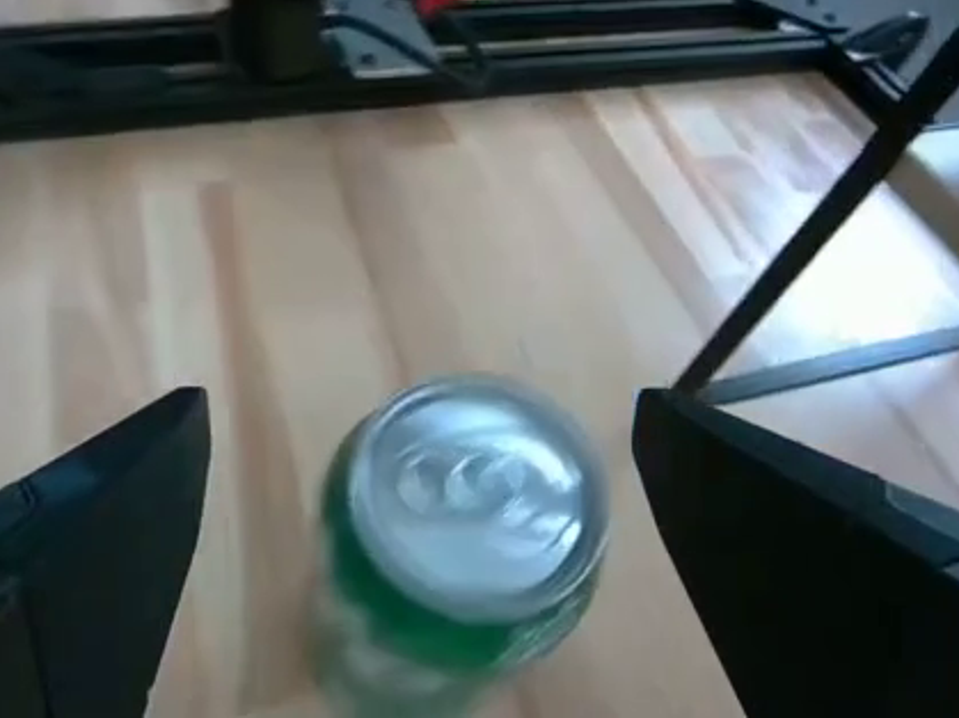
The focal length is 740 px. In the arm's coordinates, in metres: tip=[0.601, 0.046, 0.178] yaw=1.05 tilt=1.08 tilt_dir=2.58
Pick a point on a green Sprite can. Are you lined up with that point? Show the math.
Green Sprite can: pixel (463, 515)
Where the gripper would land if lowered straight down: (408, 557)
Gap right in the image ≈ 0.012 m
Gap up in the image ≈ 0.009 m
Image right, in the arm's axes = (cos(yaw), sin(yaw)) = (cos(1.05), sin(1.05)) = (0.498, 0.867)
Image up, in the arm's axes = (-sin(yaw), cos(yaw)) = (-0.867, 0.498)
Move = gap right · image right + gap up · image up = 0.012 · (0.498, 0.867) + 0.009 · (-0.867, 0.498) = (-0.002, 0.015) m
Goal = tip + move = (0.601, 0.046) + (-0.002, 0.015) = (0.599, 0.061) m
Distance to move = √((-0.002)² + 0.015²) = 0.015 m
Lined up (within 0.02 m)? 0.015 < 0.02, so yes
